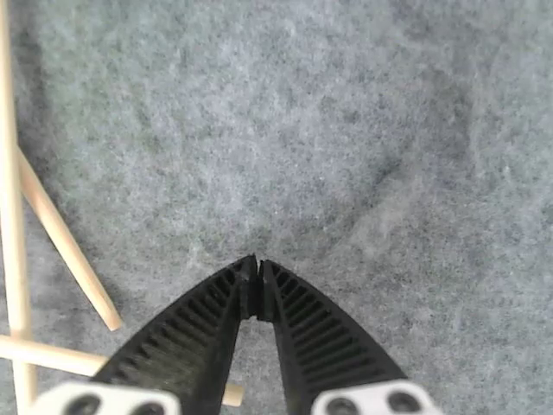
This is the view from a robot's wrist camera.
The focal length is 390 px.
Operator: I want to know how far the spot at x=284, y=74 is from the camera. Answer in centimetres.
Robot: 13.4 cm
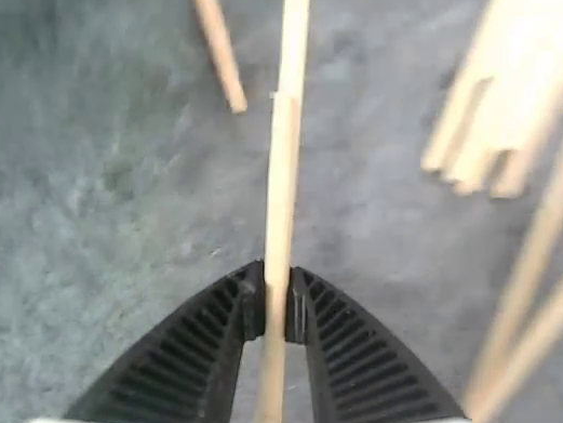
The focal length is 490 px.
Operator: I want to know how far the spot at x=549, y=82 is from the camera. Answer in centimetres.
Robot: 14.4 cm
